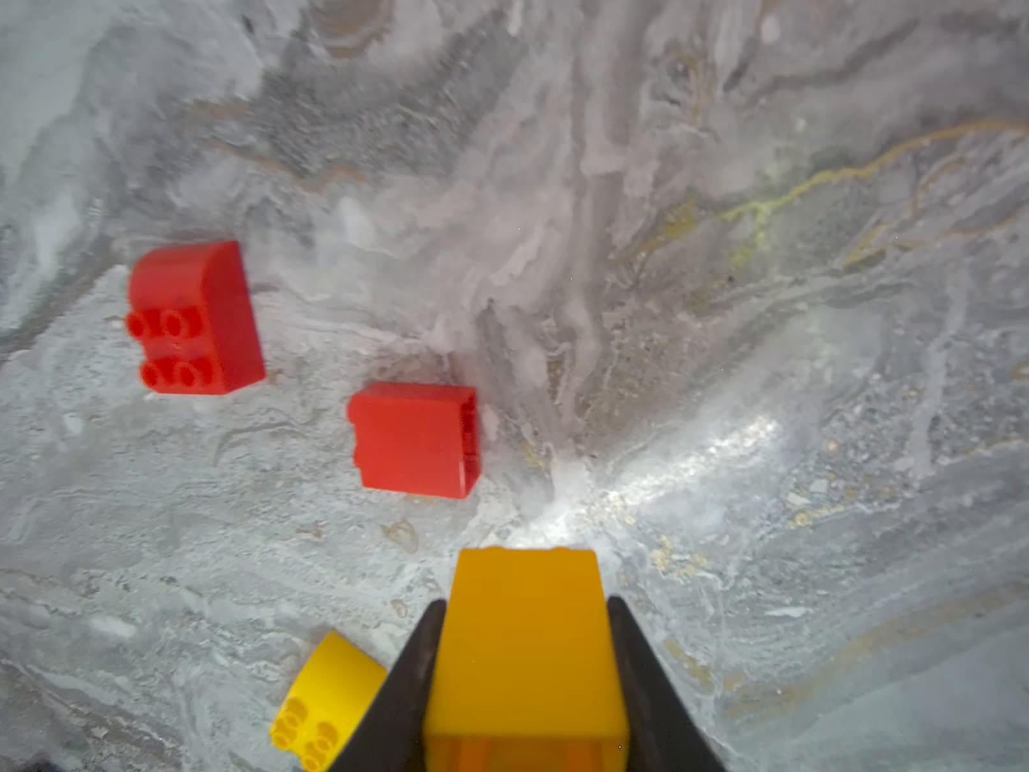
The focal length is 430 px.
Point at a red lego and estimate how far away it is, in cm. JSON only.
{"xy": [190, 320], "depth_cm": 14.1}
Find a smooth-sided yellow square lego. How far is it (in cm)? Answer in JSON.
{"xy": [524, 703], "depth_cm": 6.3}
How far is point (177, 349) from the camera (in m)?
0.148
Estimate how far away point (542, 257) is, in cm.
13.0
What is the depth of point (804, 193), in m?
0.110
